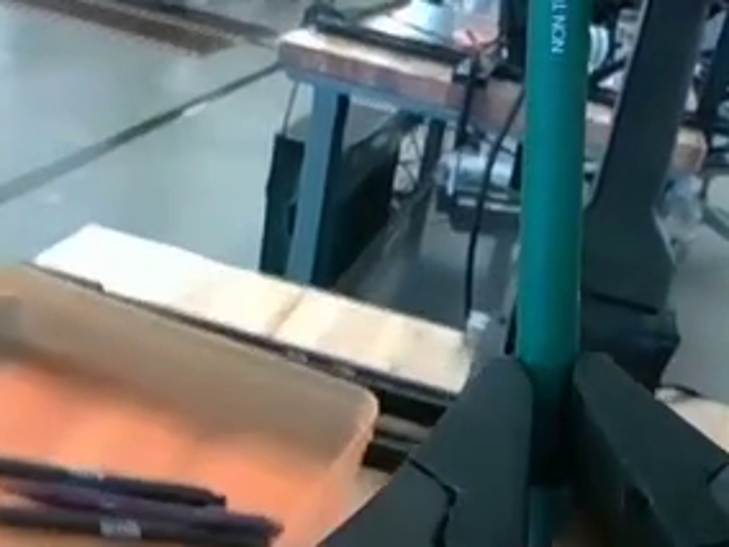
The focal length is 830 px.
d(the teal pen at x=550, y=93, the spot at x=404, y=78): 145.5 centimetres
distance from the spot at x=391, y=383 to the spot at x=252, y=278: 17.8 centimetres
closest between the spot at x=252, y=278 and the teal pen at x=550, y=93: the teal pen at x=550, y=93
farther of the spot at x=124, y=211 and the spot at x=306, y=306: the spot at x=124, y=211
